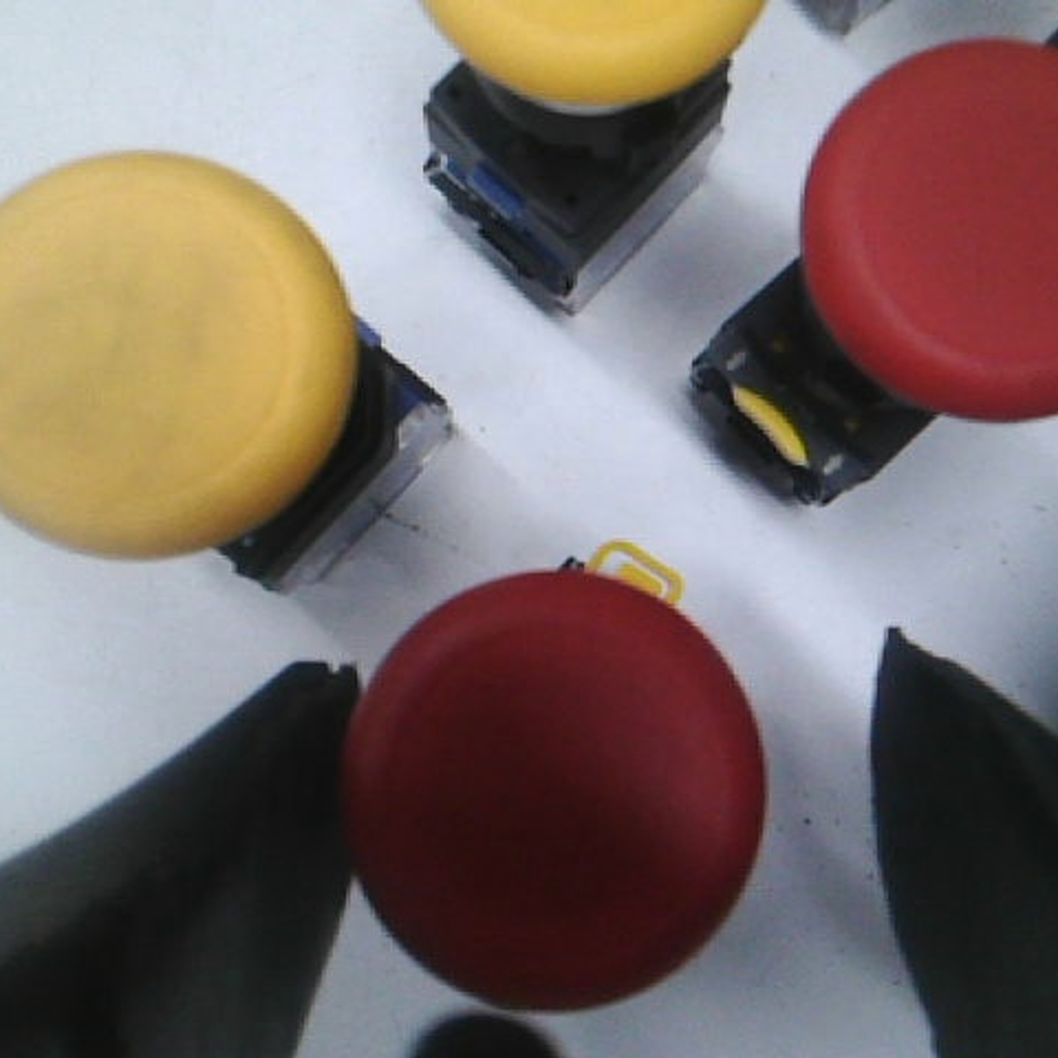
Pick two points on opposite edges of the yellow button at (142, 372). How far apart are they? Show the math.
Physical size ≈ 3.8 cm
Edge pixels: (142, 153), (142, 556)
Size in the image = 556 - 153 = 403 px
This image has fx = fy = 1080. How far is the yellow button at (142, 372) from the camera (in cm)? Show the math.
Distance = focal length * physical size / size in the image = 1080 * 3.8 / 403 = 10.2 cm
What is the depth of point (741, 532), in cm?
17.7
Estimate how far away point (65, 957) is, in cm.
6.1
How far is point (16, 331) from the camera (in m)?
0.099
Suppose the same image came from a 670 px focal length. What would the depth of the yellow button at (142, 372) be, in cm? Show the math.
Distance = focal length * physical size / size in the image = 670 * 3.8 / 403 = 6.3 cm
